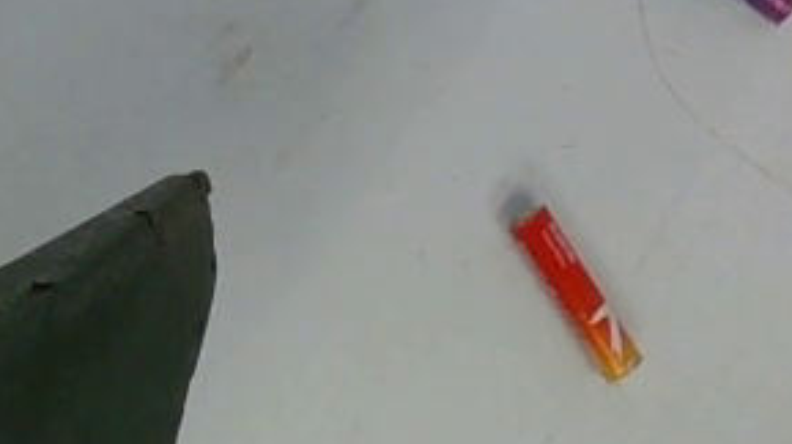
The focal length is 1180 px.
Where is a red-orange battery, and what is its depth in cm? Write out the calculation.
Pixel: (541, 237)
Edge pixels: (527, 215), (627, 373)
Span in pixels = sqrt((627 - 527)**2 + (373 - 215)**2) = 187 px
Real span ~ 4.3 cm
Distance = focal length * real span / span in pixels = 1180 * 4.3 / 187 = 27.1 cm
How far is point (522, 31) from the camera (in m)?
0.288
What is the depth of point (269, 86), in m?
0.261
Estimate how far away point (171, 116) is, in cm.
25.2
